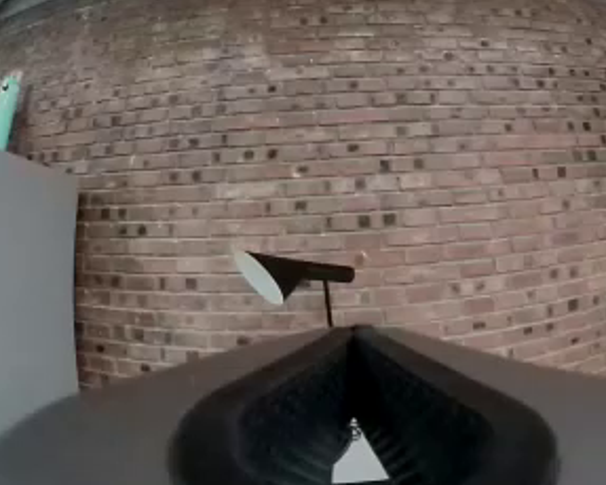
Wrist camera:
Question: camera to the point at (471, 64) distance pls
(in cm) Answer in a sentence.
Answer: From where the picture was taken, the point at (471, 64) is about 93.4 centimeters away.

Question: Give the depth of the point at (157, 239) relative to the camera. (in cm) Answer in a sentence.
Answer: The point at (157, 239) lies at roughly 103.2 centimeters from the camera.

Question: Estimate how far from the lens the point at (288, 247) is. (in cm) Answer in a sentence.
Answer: By my estimate, the point at (288, 247) is 98.7 centimeters from the camera.

